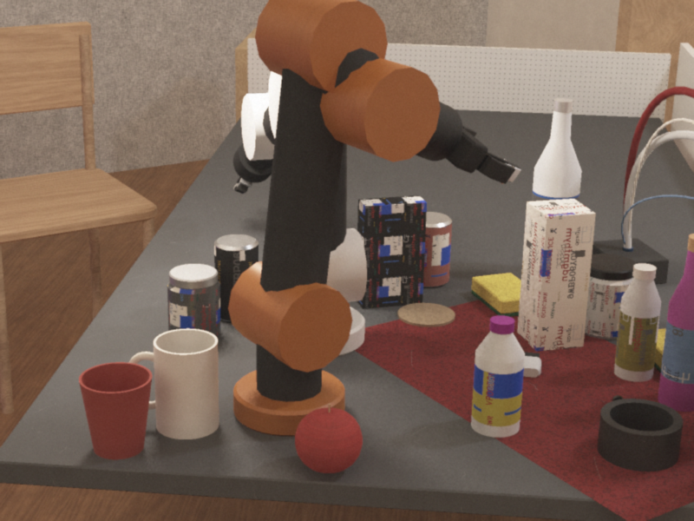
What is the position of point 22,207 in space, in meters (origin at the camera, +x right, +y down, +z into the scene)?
(-0.785, -0.127, 3.047)

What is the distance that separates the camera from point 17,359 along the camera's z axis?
3.321 metres

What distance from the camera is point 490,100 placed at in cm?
324.5

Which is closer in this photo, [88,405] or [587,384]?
[88,405]

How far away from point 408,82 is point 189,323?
565mm

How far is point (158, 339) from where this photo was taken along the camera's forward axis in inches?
61.38

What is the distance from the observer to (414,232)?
6.373ft

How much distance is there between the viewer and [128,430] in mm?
1487

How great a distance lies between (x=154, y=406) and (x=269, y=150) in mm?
584

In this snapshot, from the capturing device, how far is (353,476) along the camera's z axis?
147.6 centimetres

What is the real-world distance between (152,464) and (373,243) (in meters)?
0.581

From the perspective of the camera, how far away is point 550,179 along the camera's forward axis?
2.023 meters

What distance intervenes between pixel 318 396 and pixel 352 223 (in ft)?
2.643

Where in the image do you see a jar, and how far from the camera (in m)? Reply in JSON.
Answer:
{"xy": [194, 299], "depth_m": 1.794}

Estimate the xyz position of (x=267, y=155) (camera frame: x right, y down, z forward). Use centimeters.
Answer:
(-12.8, -16.8, 203.1)

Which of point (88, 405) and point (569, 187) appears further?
point (569, 187)

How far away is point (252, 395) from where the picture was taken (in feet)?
5.221
